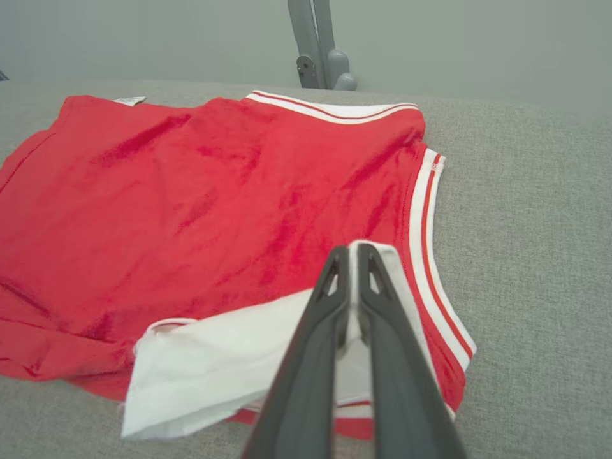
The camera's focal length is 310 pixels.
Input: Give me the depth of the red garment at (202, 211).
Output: 24.7 cm.
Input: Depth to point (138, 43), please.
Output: 71.1 cm.
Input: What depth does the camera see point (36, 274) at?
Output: 25.4 cm.
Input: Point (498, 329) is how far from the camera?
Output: 17.5 cm.
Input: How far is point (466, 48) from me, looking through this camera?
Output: 48.8 cm.
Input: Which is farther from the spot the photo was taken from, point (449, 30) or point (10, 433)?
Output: Point (449, 30).
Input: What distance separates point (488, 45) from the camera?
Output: 47.2 cm.
